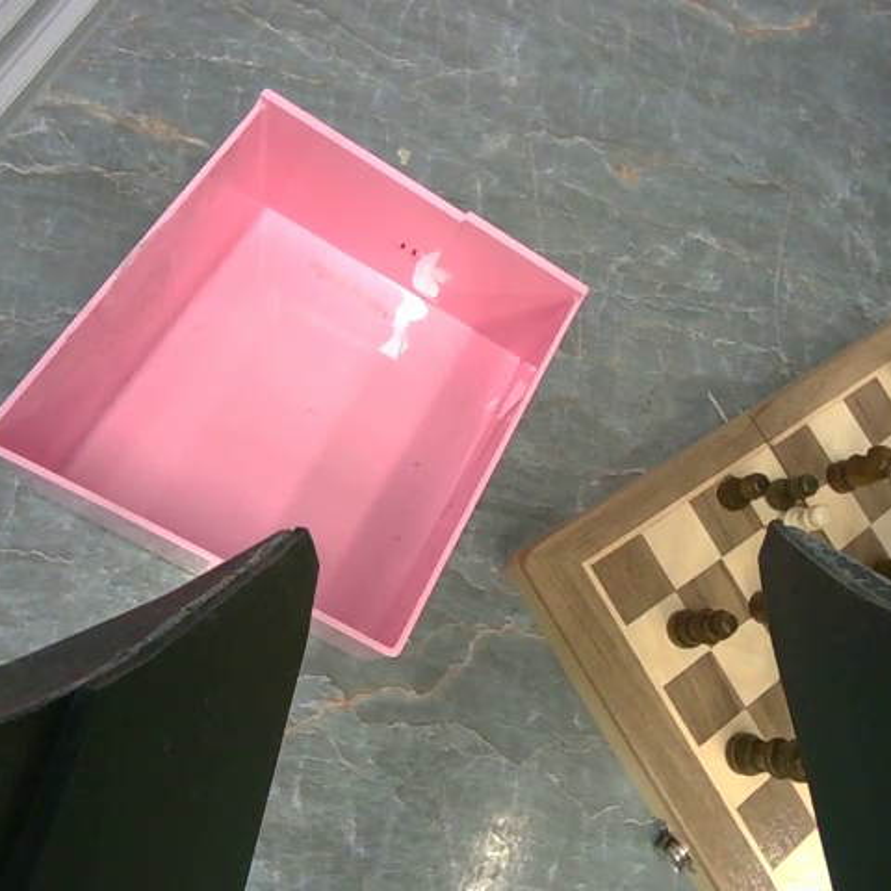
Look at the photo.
When the pink tray seen at (286, 379) and the dark pawn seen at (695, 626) are compared, the object closer to the robot's fingertips is the dark pawn.
The vertical direction in the picture that takes the pink tray seen at (286, 379) to the board seen at (658, 555) is down.
In the photo, the pink tray seen at (286, 379) appears, relative to the board seen at (658, 555), more to the left.
